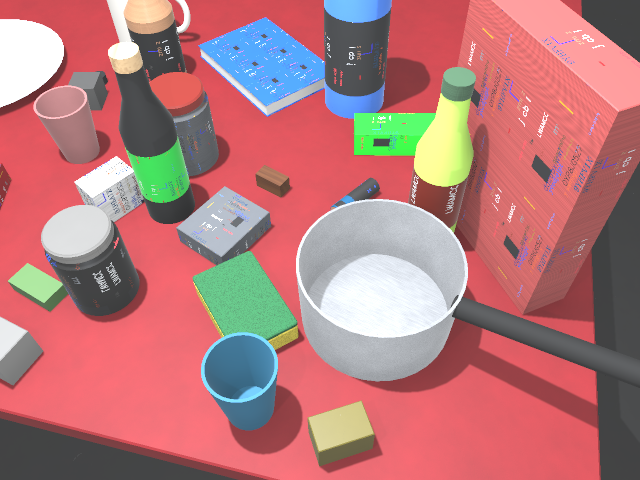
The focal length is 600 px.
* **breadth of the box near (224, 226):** 3.6 inches
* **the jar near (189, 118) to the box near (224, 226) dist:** 5.5 inches
